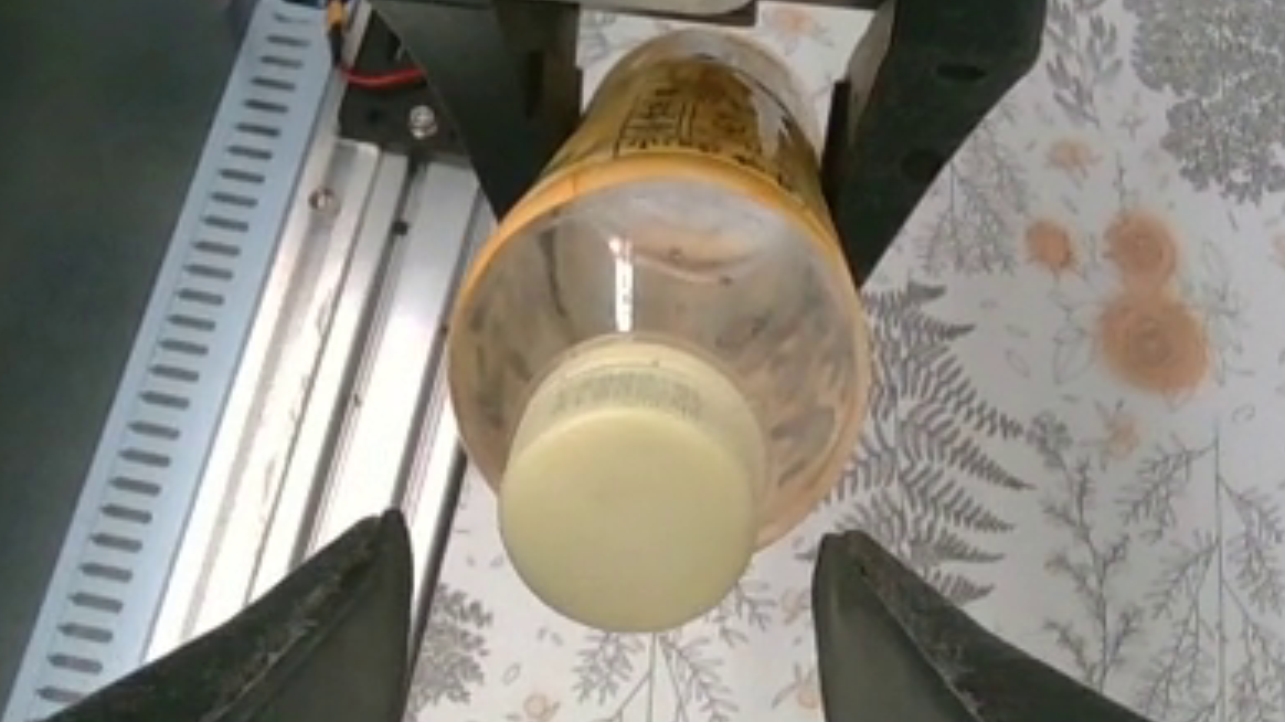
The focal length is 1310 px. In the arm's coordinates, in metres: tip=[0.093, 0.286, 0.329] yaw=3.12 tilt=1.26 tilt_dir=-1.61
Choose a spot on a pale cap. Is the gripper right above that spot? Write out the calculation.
Pale cap: pixel (620, 505)
Spot straight below the gripper: (610, 556)
Error right in the picture ~ 0.001 m
Error up in the picture ~ 0.003 m
Picture right, in the arm's axes = (cos(yaw), sin(yaw)) = (cos(3.12), sin(3.12)) = (-1.000, 0.022)
Picture up, in the arm's axes = (-sin(yaw), cos(yaw)) = (-0.022, -1.000)
Move = error right * picture right + error up * picture up = 0.001 * (-1.000, 0.022) + 0.003 * (-0.022, -1.000) = (-0.001, -0.003) m
New position = tip + move = (0.093, 0.286) + (-0.001, -0.003) = (0.092, 0.283) m
Distance to move = sqrt((-0.001)**2 + (-0.003)**2) = 0.003 m
Lined up (within 0.02 m)? 0.003 < 0.02, so yes
